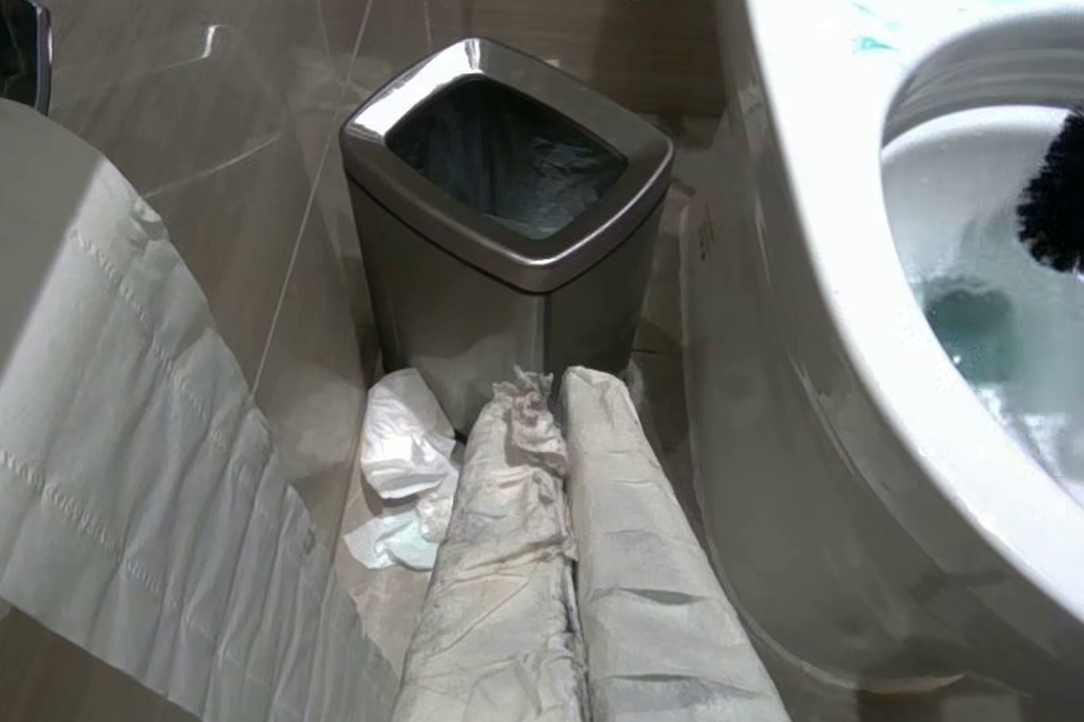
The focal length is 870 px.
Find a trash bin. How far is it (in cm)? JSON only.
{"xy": [504, 167], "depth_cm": 76.0}
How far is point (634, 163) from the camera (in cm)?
65.7
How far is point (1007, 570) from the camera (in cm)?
35.6
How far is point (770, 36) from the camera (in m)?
0.510
